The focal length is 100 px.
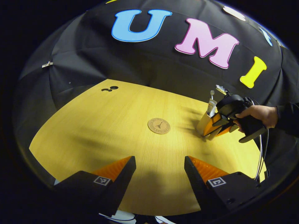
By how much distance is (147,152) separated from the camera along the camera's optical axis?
27.4 centimetres

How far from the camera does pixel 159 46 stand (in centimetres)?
43.1

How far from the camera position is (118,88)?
57.8 centimetres

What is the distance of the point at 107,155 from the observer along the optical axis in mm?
237

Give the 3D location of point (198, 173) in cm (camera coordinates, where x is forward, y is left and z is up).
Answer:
(8.6, -5.5, -8.2)

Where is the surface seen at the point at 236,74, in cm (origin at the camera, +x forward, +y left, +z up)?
(42.7, -56.5, 29.7)

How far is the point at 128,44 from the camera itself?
436mm

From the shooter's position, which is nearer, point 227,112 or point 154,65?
point 227,112

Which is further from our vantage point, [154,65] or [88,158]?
[154,65]

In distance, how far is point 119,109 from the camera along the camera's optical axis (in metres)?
0.415

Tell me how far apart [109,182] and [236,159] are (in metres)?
0.474

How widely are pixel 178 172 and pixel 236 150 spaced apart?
1.068ft

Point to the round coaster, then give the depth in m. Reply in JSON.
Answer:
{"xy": [158, 126], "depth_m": 0.374}

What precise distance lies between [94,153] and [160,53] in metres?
0.598

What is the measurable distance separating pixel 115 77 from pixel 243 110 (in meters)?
0.732

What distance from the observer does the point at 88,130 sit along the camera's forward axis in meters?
0.293

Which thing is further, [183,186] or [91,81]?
[91,81]

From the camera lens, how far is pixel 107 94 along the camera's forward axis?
499 mm
